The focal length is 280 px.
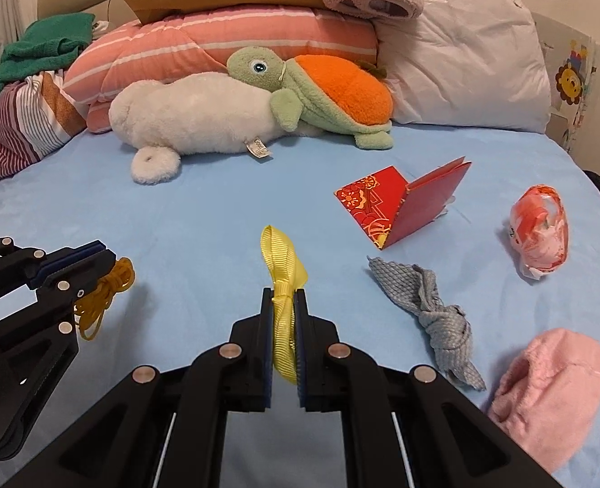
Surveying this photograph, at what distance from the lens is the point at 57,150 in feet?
1.488

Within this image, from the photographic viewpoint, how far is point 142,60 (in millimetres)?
336

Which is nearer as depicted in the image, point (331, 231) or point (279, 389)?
point (279, 389)

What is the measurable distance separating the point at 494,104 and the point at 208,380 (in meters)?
0.562

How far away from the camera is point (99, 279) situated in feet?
0.472

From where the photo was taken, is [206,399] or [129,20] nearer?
[206,399]

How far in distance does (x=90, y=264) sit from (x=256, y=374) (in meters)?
0.126

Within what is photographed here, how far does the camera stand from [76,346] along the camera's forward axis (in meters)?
0.090

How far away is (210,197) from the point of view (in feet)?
0.985

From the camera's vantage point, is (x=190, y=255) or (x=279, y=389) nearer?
(x=279, y=389)

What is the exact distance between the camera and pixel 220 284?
22.9 cm

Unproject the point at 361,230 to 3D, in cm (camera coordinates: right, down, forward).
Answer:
(6.0, -1.3, 26.8)

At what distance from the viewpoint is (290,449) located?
0.147 metres

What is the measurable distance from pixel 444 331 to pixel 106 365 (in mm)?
267

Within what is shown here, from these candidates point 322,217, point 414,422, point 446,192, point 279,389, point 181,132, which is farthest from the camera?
point 181,132

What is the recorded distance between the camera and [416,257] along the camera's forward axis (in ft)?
0.809

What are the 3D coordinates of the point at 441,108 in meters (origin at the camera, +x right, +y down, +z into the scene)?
(0.235, -0.216, 0.371)

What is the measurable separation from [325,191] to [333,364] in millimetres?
249

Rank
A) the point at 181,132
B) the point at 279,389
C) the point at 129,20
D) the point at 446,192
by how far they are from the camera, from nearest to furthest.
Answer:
1. the point at 279,389
2. the point at 446,192
3. the point at 181,132
4. the point at 129,20

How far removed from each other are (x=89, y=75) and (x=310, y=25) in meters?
0.410

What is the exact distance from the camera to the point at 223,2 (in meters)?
0.321

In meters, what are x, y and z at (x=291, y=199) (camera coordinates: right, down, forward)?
(-0.009, -0.047, 0.294)

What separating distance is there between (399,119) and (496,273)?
28.7 centimetres
